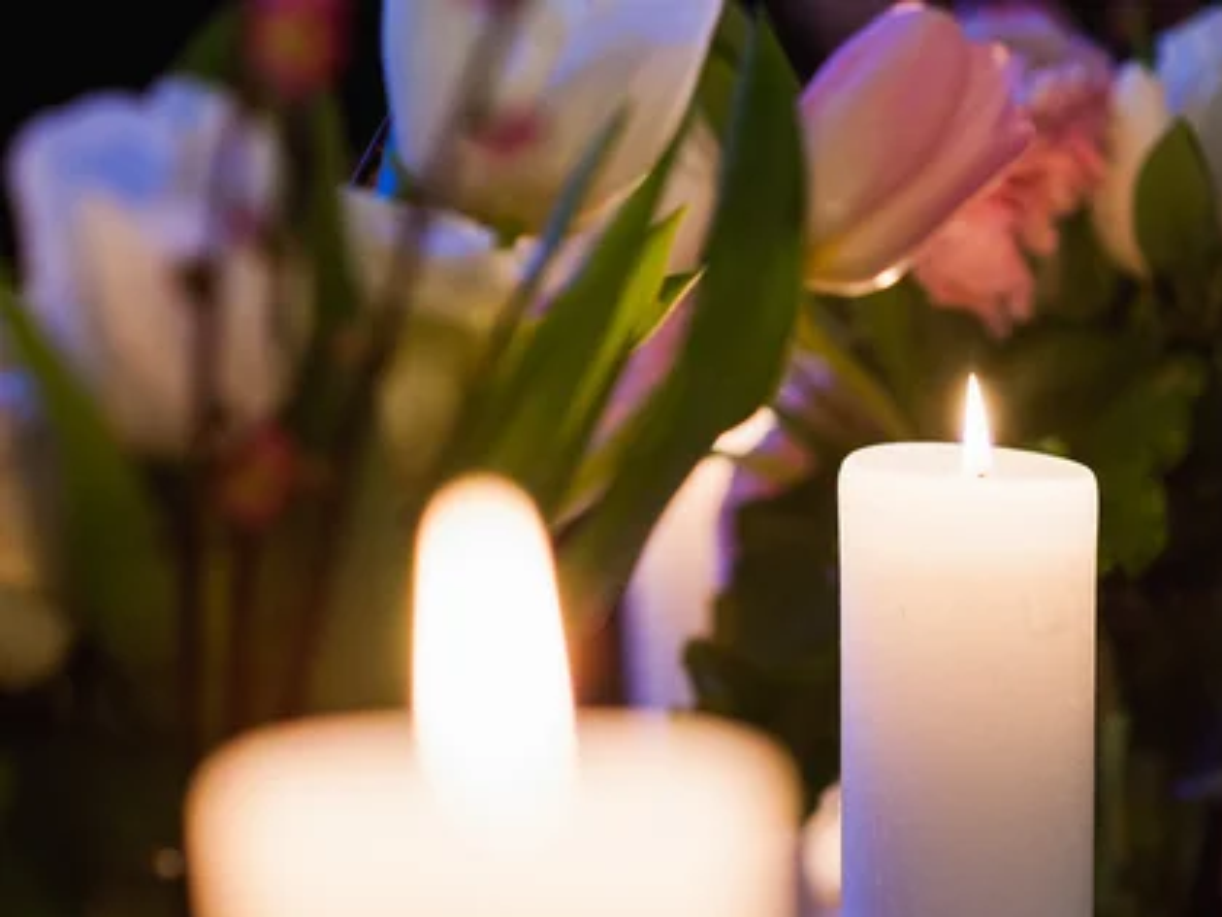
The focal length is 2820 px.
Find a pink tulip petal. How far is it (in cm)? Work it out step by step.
Pixel: (935, 184)
Edges: (836, 289), (1011, 97)
Size in the image = √((1011 - 836)² + (289 - 97)²) = 260 px
Physical size ≈ 5.9 cm
Depth = focal length × physical size / size in the image = 2820 × 5.9 / 260 = 64.0 cm
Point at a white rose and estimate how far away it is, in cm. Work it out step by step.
Pixel: (432, 315)
Edges: (429, 464), (434, 213)
Size in the image = √((434 - 429)² + (464 - 213)²) = 251 px
Physical size ≈ 5.1 cm
Depth = focal length × physical size / size in the image = 2820 × 5.1 / 251 = 57.3 cm
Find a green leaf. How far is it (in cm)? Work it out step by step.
Pixel: (717, 324)
Edges: (612, 592), (798, 85)
Size in the image = √((798 - 612)² + (592 - 85)²) = 540 px
Physical size ≈ 11.3 cm
Depth = focal length × physical size / size in the image = 2820 × 11.3 / 540 = 59.0 cm
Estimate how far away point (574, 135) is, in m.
0.618
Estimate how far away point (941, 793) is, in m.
0.583
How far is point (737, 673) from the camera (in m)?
0.774
